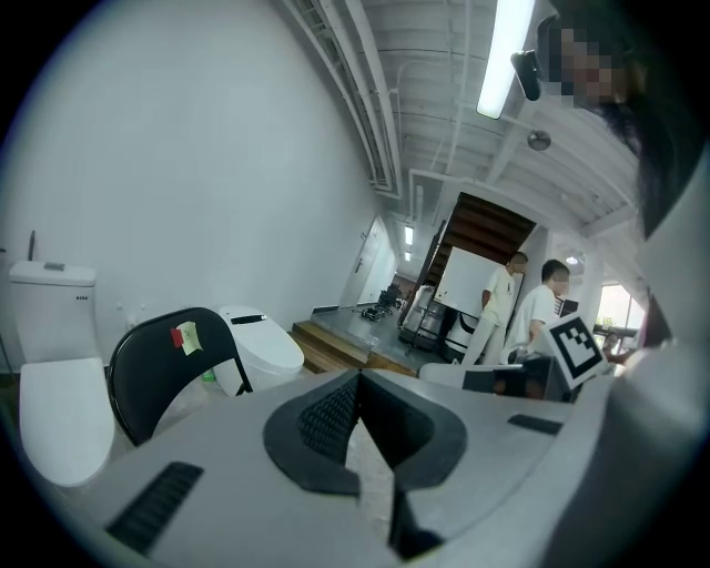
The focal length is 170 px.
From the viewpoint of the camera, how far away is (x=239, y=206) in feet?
3.093

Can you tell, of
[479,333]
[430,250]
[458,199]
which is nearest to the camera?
[479,333]

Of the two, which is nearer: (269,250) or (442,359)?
(269,250)

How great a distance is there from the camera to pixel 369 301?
556.0cm

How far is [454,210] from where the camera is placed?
2.374 meters

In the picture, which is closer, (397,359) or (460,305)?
(397,359)

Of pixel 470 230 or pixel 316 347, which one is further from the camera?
pixel 470 230

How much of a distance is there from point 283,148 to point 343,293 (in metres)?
2.594

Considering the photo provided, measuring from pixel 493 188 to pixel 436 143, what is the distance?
35.40 inches

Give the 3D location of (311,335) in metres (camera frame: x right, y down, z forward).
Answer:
(-0.584, 0.614, 1.994)

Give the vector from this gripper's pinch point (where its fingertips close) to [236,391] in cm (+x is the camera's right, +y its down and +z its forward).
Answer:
(-77.1, 60.7, 70.4)

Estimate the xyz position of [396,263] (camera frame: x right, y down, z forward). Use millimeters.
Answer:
(1299, -773, 5541)

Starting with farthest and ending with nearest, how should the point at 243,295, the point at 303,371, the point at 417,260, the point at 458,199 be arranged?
the point at 417,260
the point at 458,199
the point at 303,371
the point at 243,295

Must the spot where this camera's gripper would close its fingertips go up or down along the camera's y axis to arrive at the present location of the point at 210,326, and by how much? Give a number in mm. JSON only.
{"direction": "down", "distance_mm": 68}

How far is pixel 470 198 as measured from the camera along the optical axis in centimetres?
203.0

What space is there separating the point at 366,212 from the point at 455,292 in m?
2.000

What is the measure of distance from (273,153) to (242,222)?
568mm

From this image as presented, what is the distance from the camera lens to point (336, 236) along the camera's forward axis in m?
2.290

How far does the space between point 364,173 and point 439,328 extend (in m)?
2.814

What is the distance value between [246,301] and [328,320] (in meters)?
1.400

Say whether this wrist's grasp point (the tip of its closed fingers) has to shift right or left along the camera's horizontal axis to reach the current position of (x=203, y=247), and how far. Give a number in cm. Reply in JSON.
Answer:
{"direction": "left", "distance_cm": 98.4}

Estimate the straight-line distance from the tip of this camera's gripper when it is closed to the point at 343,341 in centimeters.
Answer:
215.8

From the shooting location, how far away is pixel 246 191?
0.941m

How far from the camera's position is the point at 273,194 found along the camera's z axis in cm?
115.0

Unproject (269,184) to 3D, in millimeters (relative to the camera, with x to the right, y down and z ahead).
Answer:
(-680, -777, 1075)

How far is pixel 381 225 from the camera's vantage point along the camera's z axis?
12.498ft

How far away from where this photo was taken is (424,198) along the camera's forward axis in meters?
2.714
